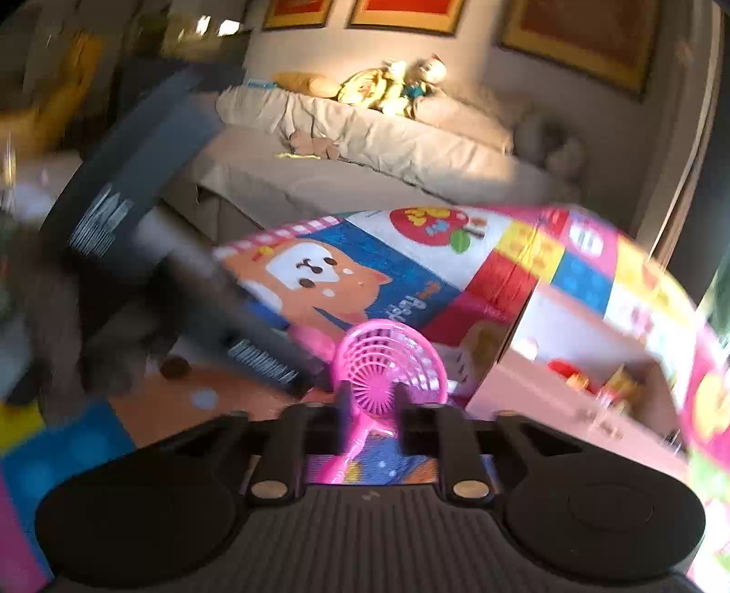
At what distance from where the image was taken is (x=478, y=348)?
33.5cm

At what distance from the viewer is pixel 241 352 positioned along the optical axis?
0.12 m

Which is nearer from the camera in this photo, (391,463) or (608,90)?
(391,463)

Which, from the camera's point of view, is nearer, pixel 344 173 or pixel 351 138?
pixel 344 173

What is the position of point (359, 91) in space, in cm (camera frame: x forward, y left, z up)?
(158.2, 3.3, 108.6)

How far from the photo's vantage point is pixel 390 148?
139.7 cm

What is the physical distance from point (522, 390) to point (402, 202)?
910 mm

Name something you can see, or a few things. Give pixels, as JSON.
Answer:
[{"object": "box", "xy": [571, 379]}, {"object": "basket", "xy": [387, 360]}]

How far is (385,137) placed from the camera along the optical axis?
4.600 feet

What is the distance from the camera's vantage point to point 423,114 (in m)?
1.30

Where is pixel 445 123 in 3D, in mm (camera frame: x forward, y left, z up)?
(1258, -329, 717)

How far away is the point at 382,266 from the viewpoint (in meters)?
0.43

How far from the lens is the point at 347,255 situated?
1.406ft

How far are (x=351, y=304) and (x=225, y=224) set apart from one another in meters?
1.06

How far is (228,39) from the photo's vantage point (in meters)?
1.99

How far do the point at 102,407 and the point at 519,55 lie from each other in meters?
1.73

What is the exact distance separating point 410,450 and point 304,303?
0.24 m

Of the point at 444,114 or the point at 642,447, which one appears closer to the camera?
the point at 642,447
